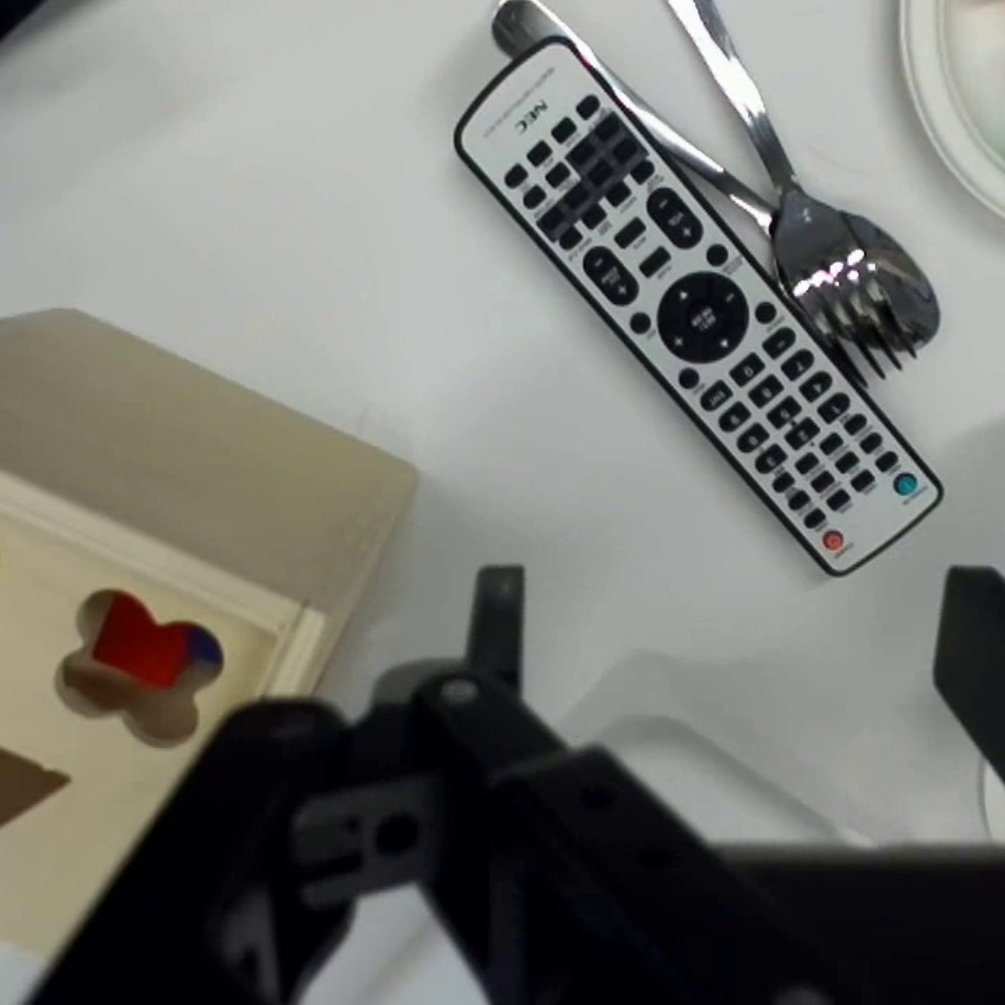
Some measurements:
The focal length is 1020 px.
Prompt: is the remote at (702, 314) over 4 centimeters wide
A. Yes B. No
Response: A. Yes

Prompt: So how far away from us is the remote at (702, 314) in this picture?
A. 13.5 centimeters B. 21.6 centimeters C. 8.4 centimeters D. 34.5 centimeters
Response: D. 34.5 centimeters

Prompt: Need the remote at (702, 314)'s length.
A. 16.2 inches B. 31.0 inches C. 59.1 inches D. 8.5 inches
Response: D. 8.5 inches

